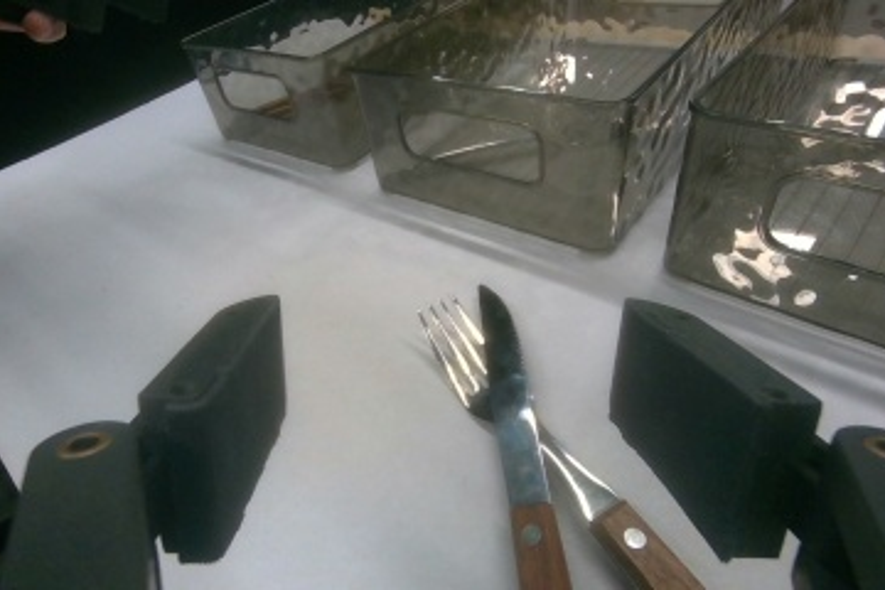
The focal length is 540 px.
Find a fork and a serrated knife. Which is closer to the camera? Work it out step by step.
Fork: pixel (446, 335), depth ≈ 23.6 cm
Serrated knife: pixel (512, 411), depth ≈ 19.1 cm
Compare the depths: 19.1 < 23.6
Answer: serrated knife
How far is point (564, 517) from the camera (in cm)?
17.0
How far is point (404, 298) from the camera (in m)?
0.259
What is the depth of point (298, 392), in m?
0.228
